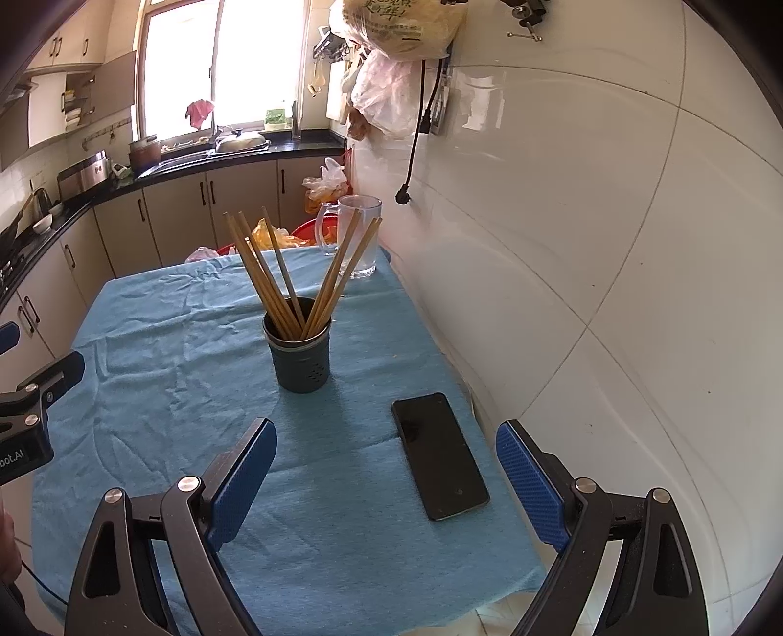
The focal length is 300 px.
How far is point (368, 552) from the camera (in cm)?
25.2
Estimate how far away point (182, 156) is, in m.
1.269
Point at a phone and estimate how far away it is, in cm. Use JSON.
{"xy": [441, 462], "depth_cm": 32.9}
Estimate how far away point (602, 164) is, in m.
0.235
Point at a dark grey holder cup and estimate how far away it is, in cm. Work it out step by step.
Location: (300, 363)
Endpoints: (271, 353), (329, 355)
Span in pixels = √((329 - 271)² + (355 - 353)²) = 58 px
True span ≈ 7.0 cm
Distance = focal length × true span / span in pixels = 300 × 7.0 / 58 = 36.2 cm
